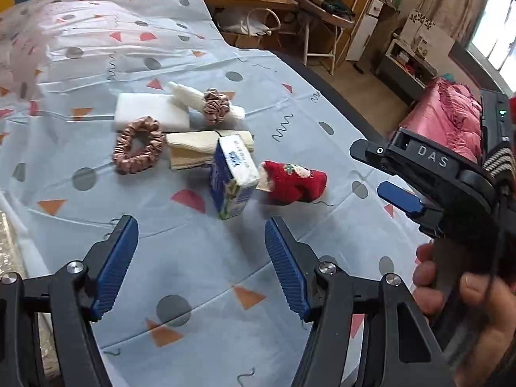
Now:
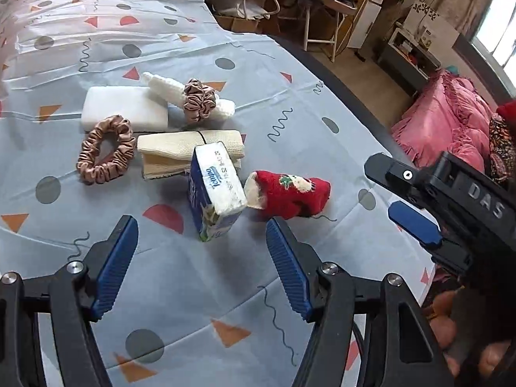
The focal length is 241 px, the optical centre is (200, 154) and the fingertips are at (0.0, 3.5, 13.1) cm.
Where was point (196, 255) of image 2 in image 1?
[216, 230]
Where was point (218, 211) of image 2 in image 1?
[240, 182]
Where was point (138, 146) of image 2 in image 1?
[167, 142]
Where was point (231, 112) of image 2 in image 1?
[242, 116]
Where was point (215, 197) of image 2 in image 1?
[236, 173]
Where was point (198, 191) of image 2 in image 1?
[222, 172]
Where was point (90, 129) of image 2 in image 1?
[123, 128]
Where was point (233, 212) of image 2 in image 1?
[250, 185]
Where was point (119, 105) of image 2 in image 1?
[146, 109]
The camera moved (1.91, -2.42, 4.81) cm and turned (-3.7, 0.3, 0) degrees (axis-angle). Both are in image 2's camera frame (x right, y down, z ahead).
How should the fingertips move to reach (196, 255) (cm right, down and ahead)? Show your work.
Match in image 1: (216, 230)
Lens distortion: small
Without the rotation = (216, 230) rotated by (3.7, -0.3, 0) degrees = (214, 213)
Parallax in y = 213 − 255 = -42 px
Pixels from centre = 213 − 154 = 59 px
Depth = (focal length × move down − pixels from centre × move ahead) ÷ parallax = (241 × (-2.42) − 59 × 4.81) ÷ (-42) = (-583.22 − 283.79) ÷ (-42) = -867.01 ÷ (-42) = 20.6 cm
Right of the camera ≈ -0.4 cm
Down from the camera ≈ 9.2 cm
Offset = (right, down, depth) − fingertips = (-0.4, 9.2, 20.6) − (0.0, 3.5, 13.1) = (-0.4, 5.7, 7.5) cm
Between the fingers? no
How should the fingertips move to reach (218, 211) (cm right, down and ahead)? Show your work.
Match in image 1: (240, 182)
Lens distortion: small
Without the rotation = (240, 182) rotated by (3.7, -0.3, 0) degrees = (238, 166)
Parallax in y = 166 − 211 = -45 px
Pixels from centre = 166 − 154 = 12 px
Depth = (focal length × move down − pixels from centre × move ahead) ÷ parallax = (241 × (-2.42) − 12 × 4.81) ÷ (-45) = (-583.22 − 57.72) ÷ (-45) = -640.94 ÷ (-45) = 14.2 cm
Right of the camera = (x − centre x) × depth ÷ focal length = (218 − 200) × 14.2 ÷ 241 = 1.1 cm
Down from the camera = (y − centre y) × depth ÷ focal length = (211 − 154) × 14.2 ÷ 241 = 3.4 cm
Offset = (right, down, depth) − fingertips = (1.1, 3.4, 14.2) − (0.0, 3.5, 13.1) = (1.1, -0.1, 1.1) cm
Between the fingers? maybe
